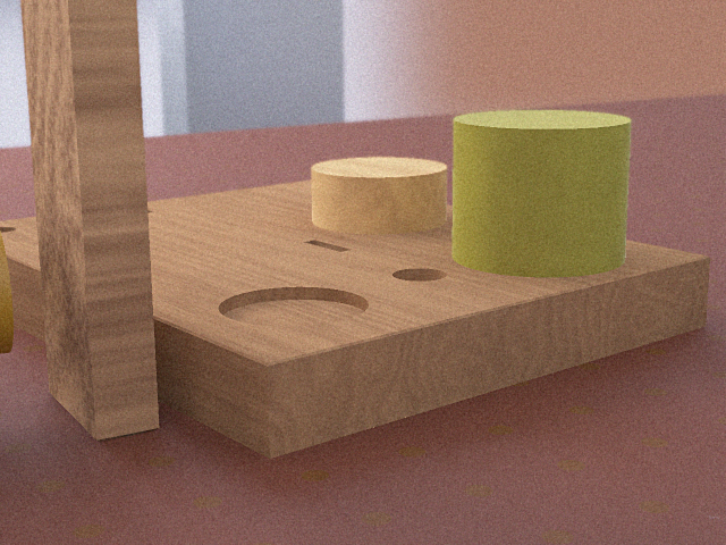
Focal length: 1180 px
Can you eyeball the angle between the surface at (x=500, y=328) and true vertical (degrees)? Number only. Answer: 0
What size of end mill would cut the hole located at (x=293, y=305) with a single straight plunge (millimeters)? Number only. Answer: 36
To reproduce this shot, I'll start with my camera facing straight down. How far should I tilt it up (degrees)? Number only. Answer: 76
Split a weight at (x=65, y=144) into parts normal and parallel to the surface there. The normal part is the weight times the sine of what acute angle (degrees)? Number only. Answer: 0
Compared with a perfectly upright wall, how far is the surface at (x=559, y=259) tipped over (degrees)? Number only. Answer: 0
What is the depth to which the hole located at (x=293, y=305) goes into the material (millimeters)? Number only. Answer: 3
